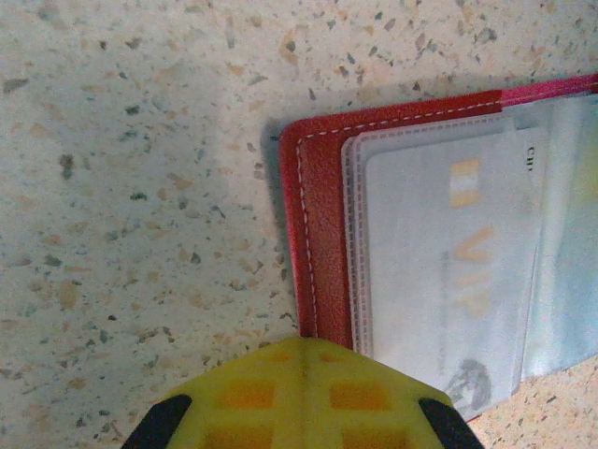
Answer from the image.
(1) Please tell me the depth of point (163,221) as seen from the camera.
Solution: 7.3 cm.
(2) Of point (220,406) and point (538,46), which sits deeper in the scene?
Solution: Point (538,46).
(3) Estimate the distance from the camera to point (269,214).
Solution: 8.1 cm.
(4) Please tell me the depth of point (1,294) as seen from the camera.
Solution: 6.5 cm.
(5) Please report the distance between the lens and point (480,50).
Solution: 9.1 cm.
(6) distance camera point (307,224)
Solution: 8.0 cm.
